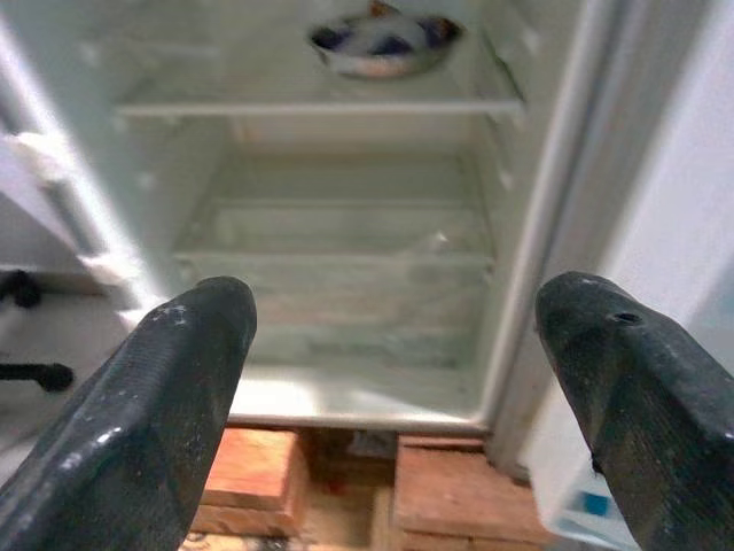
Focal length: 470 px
Depth of the surface at (429, 24) from the viewer?
Answer:
Roughly 49.5 cm
Quick one: the surface at (90, 22) nearer the lens than the surface at (485, 475)? Answer yes or no.
Answer:
Yes
Need depth of the surface at (344, 366) from the camera.
Answer:
Roughly 71.0 cm
distance from camera to the surface at (466, 237)?
Answer:
Roughly 54.6 cm
Would the surface at (367, 472) be more than 35 cm from the camera in this shot? Answer yes or no.
Answer:
Yes
need distance the surface at (90, 22) to the surface at (369, 394)
Answer:
Roughly 54.0 cm
For this image, determine the depth of the surface at (369, 394).
Answer:
Roughly 67.7 cm
I'm wondering how far the surface at (485, 475) is from the surface at (466, 237).
Answer:
Roughly 33.2 cm
